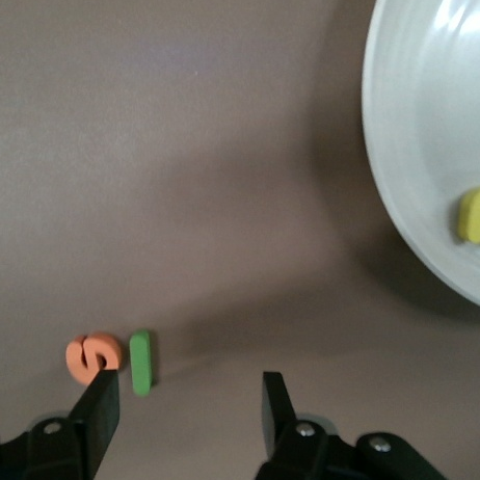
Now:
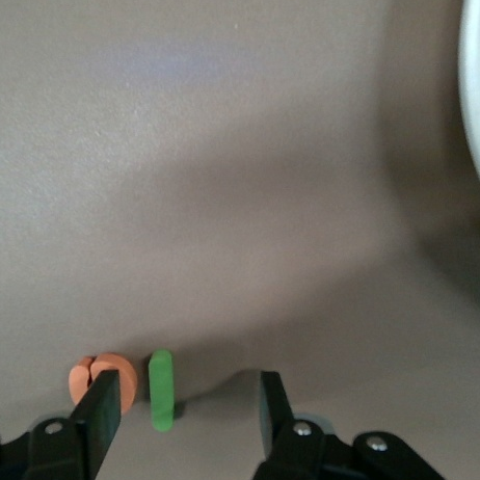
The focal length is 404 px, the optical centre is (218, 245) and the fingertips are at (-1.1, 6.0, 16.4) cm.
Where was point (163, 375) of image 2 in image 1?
[142, 349]
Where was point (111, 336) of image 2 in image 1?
[100, 318]
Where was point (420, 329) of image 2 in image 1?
[354, 318]
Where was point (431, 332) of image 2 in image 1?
[363, 320]
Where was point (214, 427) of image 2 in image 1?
[185, 392]
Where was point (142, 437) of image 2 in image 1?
[124, 402]
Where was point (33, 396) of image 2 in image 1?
[35, 370]
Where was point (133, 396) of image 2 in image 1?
[117, 368]
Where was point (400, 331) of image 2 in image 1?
[339, 319]
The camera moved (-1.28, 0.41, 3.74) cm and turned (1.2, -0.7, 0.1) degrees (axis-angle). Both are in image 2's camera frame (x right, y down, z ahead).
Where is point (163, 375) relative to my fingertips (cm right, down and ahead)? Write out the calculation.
In image 1: (142, 349)
Lens distortion: small
Without the rotation = (142, 349) rotated by (-1.2, 0.7, -0.1) degrees = (147, 358)
Disparity in y = 358 - 375 = -17 px
Pixels from centre = 358 - 245 = 113 px
Depth = (focal length * move down - pixels from centre * move ahead) / disparity = (404 * 0.41 - 113 * 3.74) / (-17) = (165.64 - 422.62) / (-17) = -256.98 / (-17) = 15.1 cm
Right of the camera = (x - centre x) * depth / focal length = (163 - 218) * 15.1 / 404 = -2.1 cm
Down from the camera = (y - centre y) * depth / focal length = (375 - 245) * 15.1 / 404 = 4.9 cm
From the fingertips = (right, down, depth) - fingertips = (-2.1, 4.9, 15.1) - (-1.1, 6.0, 16.4) = (-1.0, -1.1, -1.3) cm
Would the fingertips close on that exact spot? maybe
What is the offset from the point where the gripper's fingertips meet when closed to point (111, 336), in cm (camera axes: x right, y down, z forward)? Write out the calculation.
In image 1: (100, 318)
Lens distortion: small
Without the rotation = (100, 318) rotated by (-1.2, 0.7, -0.1) degrees = (105, 327)
Disparity in y = 327 - 336 = -9 px, too small to triangulate
Estimated depth ~ 16.1 cm
Right of the camera = (x - centre x) * depth / focal length = (111 - 218) * 16.1 / 404 = -4.3 cm
Down from the camera = (y - centre y) * depth / focal length = (336 - 245) * 16.1 / 404 = 3.6 cm
From the fingertips = (right, down, depth) - fingertips = (-4.3, 3.6, 16.1) - (-1.1, 6.0, 16.4) = (-3.2, -2.4, -0.3) cm
Would the fingertips close on that exact spot? no
